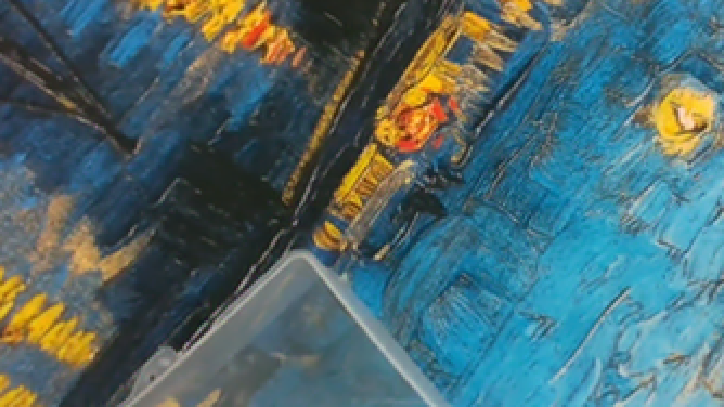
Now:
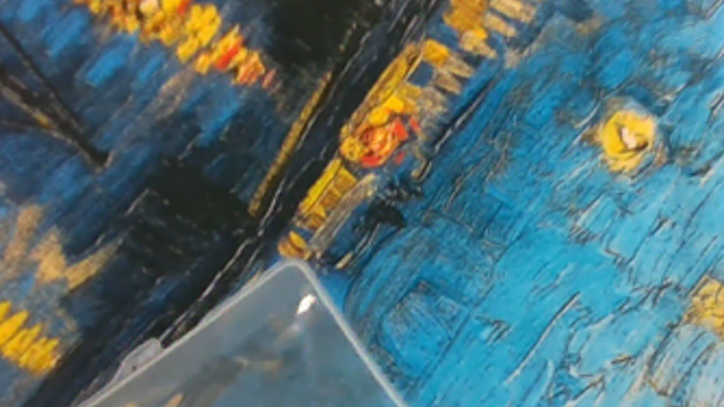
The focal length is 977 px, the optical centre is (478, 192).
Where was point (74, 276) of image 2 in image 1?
[108, 267]
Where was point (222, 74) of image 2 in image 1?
[250, 53]
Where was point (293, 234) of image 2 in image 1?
[329, 224]
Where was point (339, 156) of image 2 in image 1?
[374, 141]
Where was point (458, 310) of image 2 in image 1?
[501, 305]
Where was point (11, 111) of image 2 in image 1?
[36, 96]
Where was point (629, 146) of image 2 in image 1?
[686, 127]
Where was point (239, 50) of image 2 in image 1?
[267, 27]
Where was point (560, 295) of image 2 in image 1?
[609, 290]
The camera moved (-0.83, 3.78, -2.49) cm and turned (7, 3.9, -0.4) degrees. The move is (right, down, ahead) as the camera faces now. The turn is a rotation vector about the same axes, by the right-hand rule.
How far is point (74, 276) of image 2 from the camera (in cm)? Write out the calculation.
Match in image 1: (108, 267)
Lens distortion: small
With the camera's turn undone = (108, 267) rotated by (-7, -3.9, 0.4) degrees = (22, 390)
Parallax in y = 390 - 276 = 114 px
Pixels from centre = 390 - 192 = 198 px
Depth = (focal length · move down - pixels from centre · move ahead) / parallax = (977 · 3.78 - 198 · (-2.49)) / 114 = (3693.06 - (-493.02)) / 114 = 4186.08 / 114 = 36.7 cm
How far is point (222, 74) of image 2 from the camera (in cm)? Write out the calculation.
Match in image 1: (250, 53)
Lens distortion: small
With the camera's turn undone = (250, 53) rotated by (-7, -3.9, 0.4) degrees = (182, 170)
Parallax in y = 170 - 74 = 96 px
Pixels from centre = 170 - 192 = -22 px
Depth = (focal length · move down - pixels from centre · move ahead) / parallax = (977 · 3.78 - (-22) · (-2.49)) / 96 = (3693.06 - 54.78) / 96 = 3638.28 / 96 = 37.9 cm
